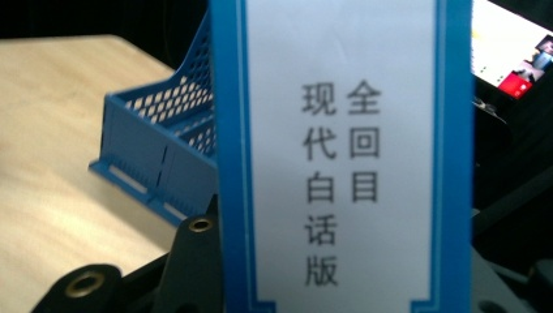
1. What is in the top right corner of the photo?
A lit screen
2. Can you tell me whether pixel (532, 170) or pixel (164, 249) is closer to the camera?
pixel (164, 249)
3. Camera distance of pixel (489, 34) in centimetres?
174 cm
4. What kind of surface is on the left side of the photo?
A light wooden tabletop
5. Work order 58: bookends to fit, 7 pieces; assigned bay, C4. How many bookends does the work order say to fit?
The work order says to fit 7 bookends.
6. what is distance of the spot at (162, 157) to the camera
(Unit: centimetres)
29 cm
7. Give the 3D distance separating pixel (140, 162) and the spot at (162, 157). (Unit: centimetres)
4 cm
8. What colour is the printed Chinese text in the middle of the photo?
Black
